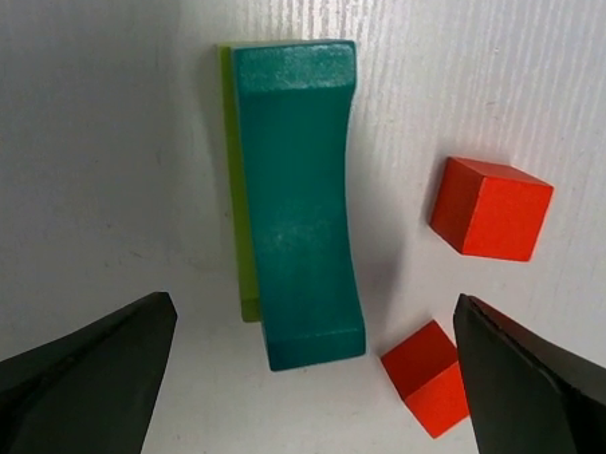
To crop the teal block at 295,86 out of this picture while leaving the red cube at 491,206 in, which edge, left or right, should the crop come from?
left
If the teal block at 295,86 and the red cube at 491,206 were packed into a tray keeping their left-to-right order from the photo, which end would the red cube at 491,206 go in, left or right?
right
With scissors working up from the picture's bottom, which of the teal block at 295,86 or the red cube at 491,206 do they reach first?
the red cube
